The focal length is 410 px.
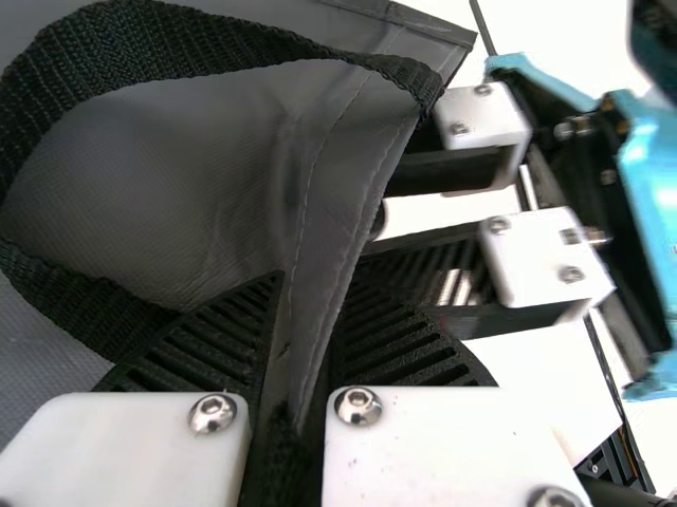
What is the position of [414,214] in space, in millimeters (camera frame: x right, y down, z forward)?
(73, -31, 396)

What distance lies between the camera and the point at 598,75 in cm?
62.2

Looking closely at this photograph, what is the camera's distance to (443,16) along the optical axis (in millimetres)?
478

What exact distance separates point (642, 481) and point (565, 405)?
0.166 m

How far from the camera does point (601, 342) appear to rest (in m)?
0.504

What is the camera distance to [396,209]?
1.271 ft

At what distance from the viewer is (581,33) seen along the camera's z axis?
62.1 centimetres

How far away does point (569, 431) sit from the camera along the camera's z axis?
451 mm

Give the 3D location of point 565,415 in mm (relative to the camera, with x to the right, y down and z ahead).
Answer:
(250, 186, 451)

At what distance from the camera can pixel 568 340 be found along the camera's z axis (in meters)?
0.474

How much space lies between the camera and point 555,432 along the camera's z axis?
441mm

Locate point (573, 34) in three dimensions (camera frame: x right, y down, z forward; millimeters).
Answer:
(352, -318, 610)

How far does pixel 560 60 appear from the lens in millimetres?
578

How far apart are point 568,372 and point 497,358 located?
0.380 ft
